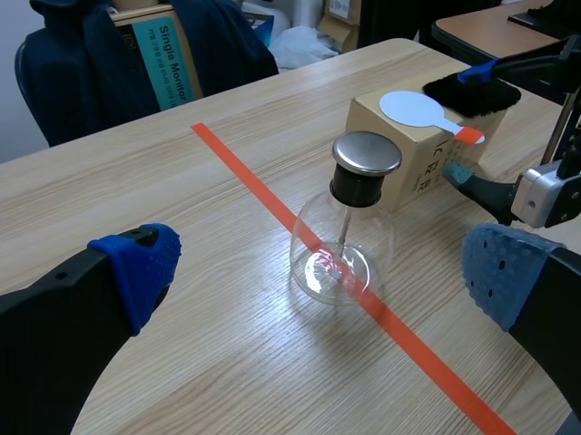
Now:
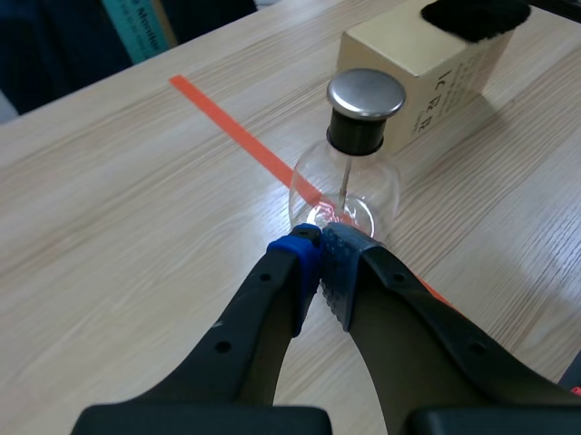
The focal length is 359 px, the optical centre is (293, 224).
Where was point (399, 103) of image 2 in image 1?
[396, 163]
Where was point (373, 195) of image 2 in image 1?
[371, 247]
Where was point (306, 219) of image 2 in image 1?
[305, 264]
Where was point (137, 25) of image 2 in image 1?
[169, 78]
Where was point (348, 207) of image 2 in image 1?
[346, 256]
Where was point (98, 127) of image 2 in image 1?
[121, 162]
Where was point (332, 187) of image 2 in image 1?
[333, 236]
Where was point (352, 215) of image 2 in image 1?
[350, 264]
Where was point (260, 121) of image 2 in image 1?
[270, 171]
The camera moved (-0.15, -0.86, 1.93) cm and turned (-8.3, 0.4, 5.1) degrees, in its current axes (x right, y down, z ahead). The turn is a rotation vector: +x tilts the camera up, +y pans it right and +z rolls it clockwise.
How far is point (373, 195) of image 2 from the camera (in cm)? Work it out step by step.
Match in image 1: (371, 247)
Lens distortion: small
Without the rotation = (371, 247) rotated by (8.3, -0.4, -5.1) degrees = (368, 188)
Disparity in y = 188 - 195 = -7 px, too small to triangulate
Depth by eye ≈ 27.5 cm
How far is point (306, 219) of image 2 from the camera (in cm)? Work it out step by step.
Match in image 1: (305, 264)
Lens distortion: small
Without the rotation = (305, 264) rotated by (8.3, -0.4, -5.1) degrees = (304, 211)
Disparity in y = 211 - 219 = -8 px, too small to triangulate
Depth by eye ≈ 29.7 cm
